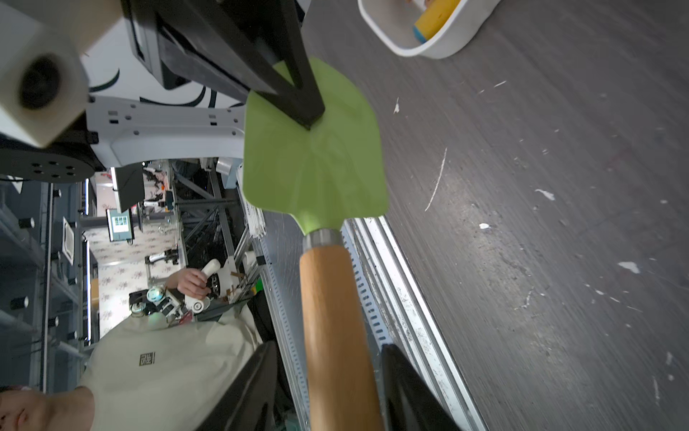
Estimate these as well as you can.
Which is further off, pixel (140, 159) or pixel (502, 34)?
Pixel (140, 159)
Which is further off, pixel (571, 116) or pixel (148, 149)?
Pixel (148, 149)
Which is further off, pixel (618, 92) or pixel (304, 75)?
Pixel (618, 92)
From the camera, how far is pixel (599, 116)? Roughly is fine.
About 19 cm
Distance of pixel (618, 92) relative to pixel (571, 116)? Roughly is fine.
About 3 cm
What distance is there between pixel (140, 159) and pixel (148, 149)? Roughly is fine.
About 2 cm
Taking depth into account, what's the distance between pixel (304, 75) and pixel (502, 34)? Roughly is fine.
About 24 cm
